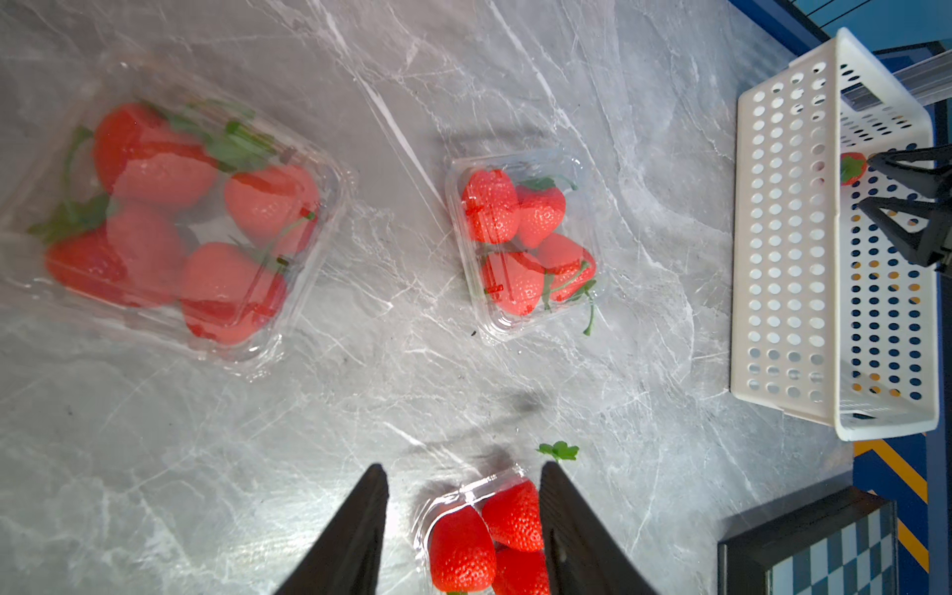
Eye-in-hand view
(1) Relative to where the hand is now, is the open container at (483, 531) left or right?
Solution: right
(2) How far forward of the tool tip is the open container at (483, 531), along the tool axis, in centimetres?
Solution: 5.8 centimetres
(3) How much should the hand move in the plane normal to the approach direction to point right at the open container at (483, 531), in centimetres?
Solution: right 1.0 centimetres / down 12.7 centimetres
